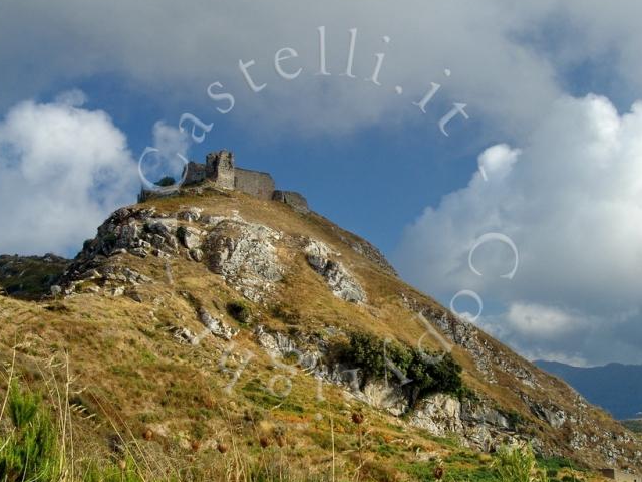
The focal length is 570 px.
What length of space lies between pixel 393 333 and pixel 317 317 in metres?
13.0

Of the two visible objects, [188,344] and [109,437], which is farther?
[188,344]

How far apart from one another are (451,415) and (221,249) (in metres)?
32.6

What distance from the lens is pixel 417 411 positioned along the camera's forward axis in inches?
2463

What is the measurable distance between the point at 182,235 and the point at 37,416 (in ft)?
208

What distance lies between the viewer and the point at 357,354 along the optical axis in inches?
2359

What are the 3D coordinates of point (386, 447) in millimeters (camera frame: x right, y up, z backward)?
(3531, -11099, -30883)

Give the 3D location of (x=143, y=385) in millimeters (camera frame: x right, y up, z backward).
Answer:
(-9213, -7495, -29797)

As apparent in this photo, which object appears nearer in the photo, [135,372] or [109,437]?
[109,437]

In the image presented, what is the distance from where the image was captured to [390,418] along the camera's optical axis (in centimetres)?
5595

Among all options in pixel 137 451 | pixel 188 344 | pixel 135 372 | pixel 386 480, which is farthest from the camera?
pixel 188 344

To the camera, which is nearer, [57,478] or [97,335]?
[57,478]

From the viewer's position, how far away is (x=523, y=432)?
6873 centimetres

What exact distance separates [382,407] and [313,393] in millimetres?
15000

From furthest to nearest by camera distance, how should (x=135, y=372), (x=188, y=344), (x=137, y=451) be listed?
(x=188, y=344) → (x=135, y=372) → (x=137, y=451)

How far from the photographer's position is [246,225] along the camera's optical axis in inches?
2973

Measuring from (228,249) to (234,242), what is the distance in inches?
67.5

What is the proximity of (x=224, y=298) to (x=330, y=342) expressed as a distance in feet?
40.5

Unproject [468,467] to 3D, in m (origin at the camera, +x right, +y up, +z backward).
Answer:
(8.01, -12.26, -31.11)

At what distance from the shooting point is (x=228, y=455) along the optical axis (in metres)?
5.25

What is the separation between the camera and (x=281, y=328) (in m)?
60.6

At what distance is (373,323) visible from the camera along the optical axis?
7165 cm

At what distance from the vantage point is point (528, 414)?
2917 inches
